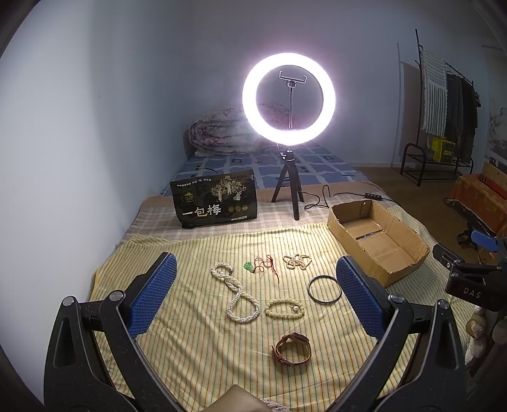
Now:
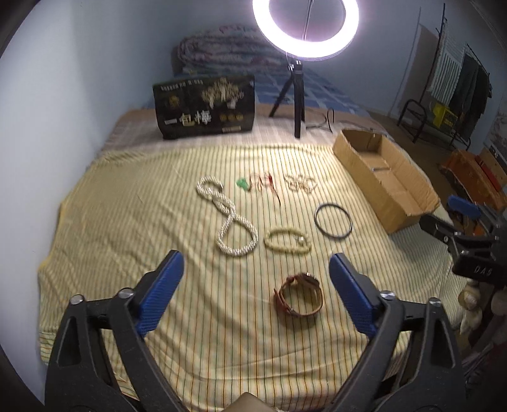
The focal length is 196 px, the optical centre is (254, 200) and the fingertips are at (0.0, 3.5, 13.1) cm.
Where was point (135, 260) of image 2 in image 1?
[163, 324]
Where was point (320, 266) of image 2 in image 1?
[311, 326]
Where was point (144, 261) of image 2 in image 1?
[170, 325]
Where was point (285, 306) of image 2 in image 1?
[280, 357]
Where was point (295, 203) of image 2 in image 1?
[291, 279]
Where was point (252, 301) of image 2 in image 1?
[255, 355]
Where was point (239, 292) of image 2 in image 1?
[245, 348]
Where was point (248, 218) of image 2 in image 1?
[253, 294]
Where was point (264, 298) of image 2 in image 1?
[264, 352]
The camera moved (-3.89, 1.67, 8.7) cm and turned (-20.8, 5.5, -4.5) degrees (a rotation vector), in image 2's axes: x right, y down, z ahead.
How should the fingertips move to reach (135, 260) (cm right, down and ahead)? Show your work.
In image 1: (163, 324)
Lens distortion: too large to triangulate
Depth by eye ≈ 24.0 cm
Right of the camera ≈ -17.5 cm
Down from the camera ≈ 8.9 cm
From the fingertips = (right, down, depth) − fingertips = (-17.5, 8.9, 24.0) − (0.0, 3.5, 13.1) = (-17.5, 5.4, 10.9) cm
Is that point where the fingertips would close? no
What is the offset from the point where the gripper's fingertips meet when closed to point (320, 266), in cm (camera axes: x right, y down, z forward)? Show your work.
In image 1: (311, 326)
Lens distortion: too large to triangulate
Depth by eye ≈ 26.1 cm
Right of the camera ≈ 9.6 cm
Down from the camera ≈ 9.6 cm
From the fingertips = (right, down, depth) − fingertips = (9.6, 9.6, 26.1) − (0.0, 3.5, 13.1) = (9.6, 6.1, 13.0) cm
Is that point where the fingertips would close? no
